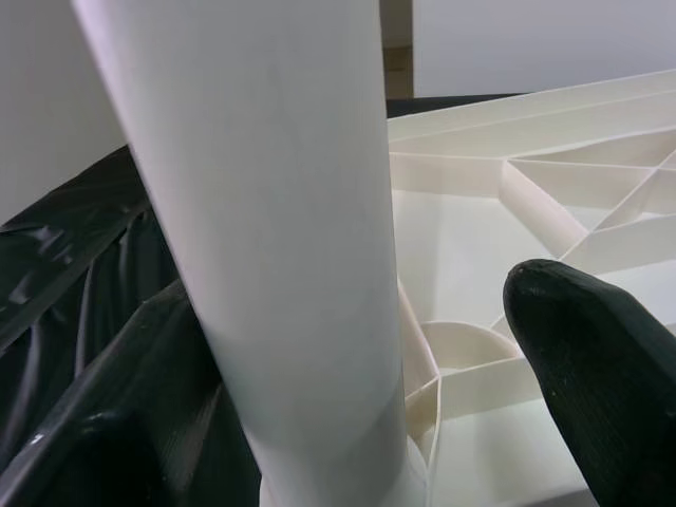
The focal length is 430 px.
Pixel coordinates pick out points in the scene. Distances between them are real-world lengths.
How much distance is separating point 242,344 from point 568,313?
56mm

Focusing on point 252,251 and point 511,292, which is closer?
point 252,251

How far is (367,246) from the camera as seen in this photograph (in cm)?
6.6

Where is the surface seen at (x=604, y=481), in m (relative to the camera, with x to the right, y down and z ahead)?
(0.040, 0.035, 0.068)

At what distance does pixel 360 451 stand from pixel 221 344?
3.4 centimetres

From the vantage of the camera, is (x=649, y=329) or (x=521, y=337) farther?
(x=521, y=337)

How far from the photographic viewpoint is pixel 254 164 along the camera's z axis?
0.182 ft

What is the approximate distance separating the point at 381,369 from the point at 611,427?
3.6cm

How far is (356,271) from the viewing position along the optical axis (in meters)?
0.07

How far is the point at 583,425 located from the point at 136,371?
0.07m

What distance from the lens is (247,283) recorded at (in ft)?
0.20

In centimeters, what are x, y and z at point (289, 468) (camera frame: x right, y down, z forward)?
(-1.1, 4.2, 8.4)

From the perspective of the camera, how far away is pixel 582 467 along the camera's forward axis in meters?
0.07

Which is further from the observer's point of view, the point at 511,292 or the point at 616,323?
the point at 511,292

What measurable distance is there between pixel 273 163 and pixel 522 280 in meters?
0.06

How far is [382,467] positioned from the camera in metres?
0.09

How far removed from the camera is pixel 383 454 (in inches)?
3.40

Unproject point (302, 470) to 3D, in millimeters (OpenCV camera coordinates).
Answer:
(-8, 41, 82)

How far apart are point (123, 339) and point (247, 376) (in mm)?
21

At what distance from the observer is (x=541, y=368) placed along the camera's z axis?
0.281 feet

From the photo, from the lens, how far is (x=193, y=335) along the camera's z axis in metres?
0.07
